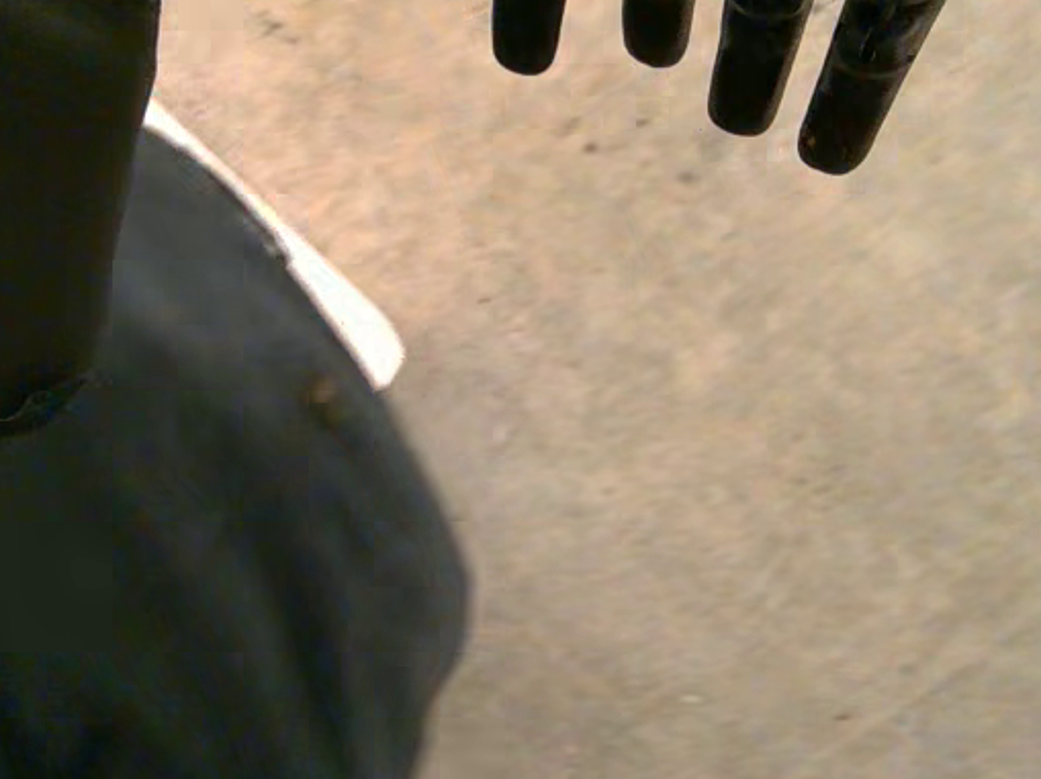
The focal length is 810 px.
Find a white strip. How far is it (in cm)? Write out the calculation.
Location: (363, 326)
Edges: (190, 133), (396, 370)
Span in pixels = √((396 - 190)² + (370 - 133)²) = 314 px
True span ≈ 25.0 cm
Depth = focal length × true span / span in pixels = 810 × 25.0 / 314 = 64.5 cm
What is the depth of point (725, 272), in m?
0.616
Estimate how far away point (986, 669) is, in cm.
69.0
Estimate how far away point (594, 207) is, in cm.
61.2
